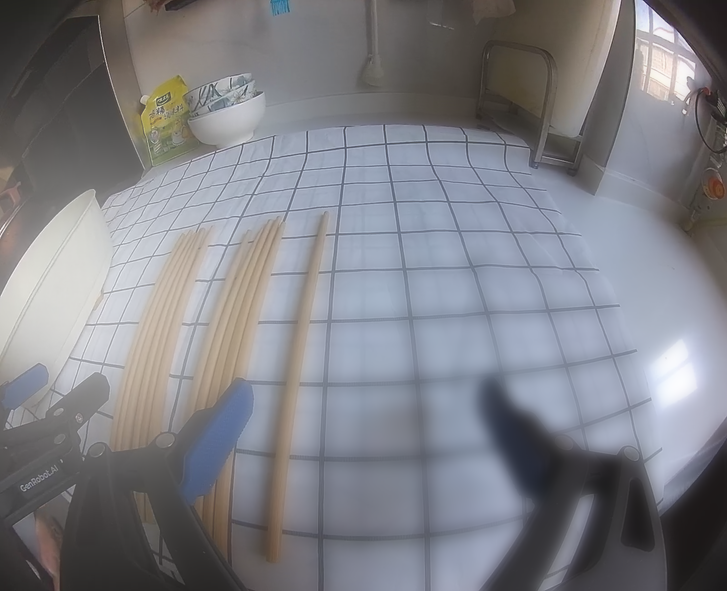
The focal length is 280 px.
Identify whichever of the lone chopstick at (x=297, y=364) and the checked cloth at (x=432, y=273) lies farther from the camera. checked cloth
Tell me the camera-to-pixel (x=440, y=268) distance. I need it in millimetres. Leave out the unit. 182
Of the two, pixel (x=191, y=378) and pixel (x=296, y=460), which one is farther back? pixel (x=191, y=378)
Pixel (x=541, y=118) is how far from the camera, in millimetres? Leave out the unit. 229
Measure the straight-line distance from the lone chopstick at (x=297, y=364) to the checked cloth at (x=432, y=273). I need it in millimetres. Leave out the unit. 103
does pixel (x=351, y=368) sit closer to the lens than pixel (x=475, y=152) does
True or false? True.
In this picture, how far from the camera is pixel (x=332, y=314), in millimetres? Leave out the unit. 166
